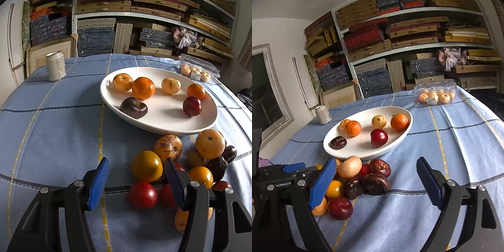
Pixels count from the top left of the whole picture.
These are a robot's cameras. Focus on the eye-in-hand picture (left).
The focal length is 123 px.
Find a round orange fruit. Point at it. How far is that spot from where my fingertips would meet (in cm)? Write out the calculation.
Where the fingertips would meet: at (137, 160), depth ~ 13.1 cm
Round orange fruit: at (147, 166), depth ~ 12.8 cm
Ahead = object depth - fingertip depth = 12.8 - 13.1 = -0.3 cm
Right of the fingertips ~ 1.0 cm
Down from the fingertips ~ 0.6 cm
Straight-line distance = sqrt(ahead**2 + right**2 + down**2) = sqrt((-0.3)**2 + 1.0**2 + 0.6**2) = 1.2 cm
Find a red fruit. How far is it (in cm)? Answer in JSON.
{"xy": [142, 195], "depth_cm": 11.0}
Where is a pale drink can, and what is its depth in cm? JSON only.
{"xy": [55, 65], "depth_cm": 26.9}
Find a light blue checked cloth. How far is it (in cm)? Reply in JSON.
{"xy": [47, 136], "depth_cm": 16.9}
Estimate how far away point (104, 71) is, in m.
0.360
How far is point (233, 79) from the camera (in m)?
1.169
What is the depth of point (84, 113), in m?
0.216
